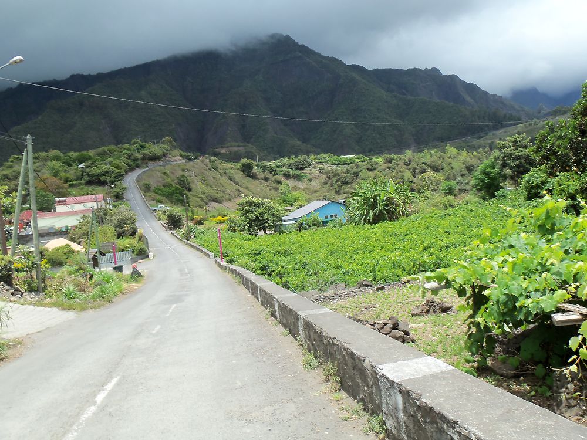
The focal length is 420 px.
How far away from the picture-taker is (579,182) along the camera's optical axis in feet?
54.3

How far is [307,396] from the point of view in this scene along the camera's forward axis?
404cm

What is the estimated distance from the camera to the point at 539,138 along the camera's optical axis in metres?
18.6

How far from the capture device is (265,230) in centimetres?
4694

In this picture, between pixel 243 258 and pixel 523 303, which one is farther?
pixel 243 258

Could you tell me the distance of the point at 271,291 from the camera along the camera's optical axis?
8438mm

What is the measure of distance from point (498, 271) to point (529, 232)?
30.9 feet

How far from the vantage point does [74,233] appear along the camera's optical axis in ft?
190

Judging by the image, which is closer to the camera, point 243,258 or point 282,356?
point 282,356

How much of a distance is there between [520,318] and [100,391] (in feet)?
14.5

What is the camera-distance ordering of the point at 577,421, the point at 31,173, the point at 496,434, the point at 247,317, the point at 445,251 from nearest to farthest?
the point at 496,434, the point at 577,421, the point at 247,317, the point at 445,251, the point at 31,173

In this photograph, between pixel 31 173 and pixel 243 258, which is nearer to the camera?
pixel 31 173

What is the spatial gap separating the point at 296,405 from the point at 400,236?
14.9 m

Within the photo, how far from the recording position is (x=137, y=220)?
72.4 m

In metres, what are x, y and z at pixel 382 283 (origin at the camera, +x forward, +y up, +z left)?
(10.61, -1.58, -2.23)

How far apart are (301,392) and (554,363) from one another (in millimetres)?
2211

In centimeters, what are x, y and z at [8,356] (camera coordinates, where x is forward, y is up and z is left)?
(755, -244, 508)

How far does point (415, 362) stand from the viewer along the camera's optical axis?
3.20 metres

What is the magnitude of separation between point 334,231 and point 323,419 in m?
24.8

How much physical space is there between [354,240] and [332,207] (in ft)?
135

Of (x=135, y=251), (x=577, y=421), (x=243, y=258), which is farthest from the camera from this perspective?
(x=135, y=251)

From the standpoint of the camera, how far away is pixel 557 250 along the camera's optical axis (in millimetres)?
3305

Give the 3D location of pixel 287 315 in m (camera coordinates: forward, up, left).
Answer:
(6.55, -1.48, 0.10)
